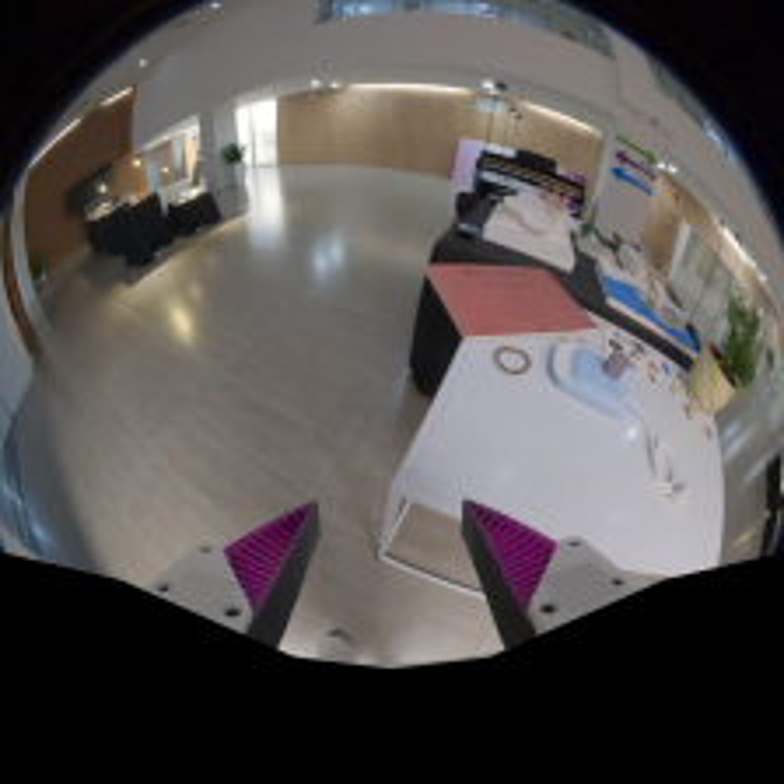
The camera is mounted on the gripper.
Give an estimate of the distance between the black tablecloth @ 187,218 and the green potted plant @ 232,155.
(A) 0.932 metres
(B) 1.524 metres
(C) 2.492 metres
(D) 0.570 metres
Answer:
C
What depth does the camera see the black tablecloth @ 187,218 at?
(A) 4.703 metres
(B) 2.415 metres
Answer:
B
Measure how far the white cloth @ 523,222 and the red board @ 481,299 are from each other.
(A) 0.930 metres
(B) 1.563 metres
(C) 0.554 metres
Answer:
C
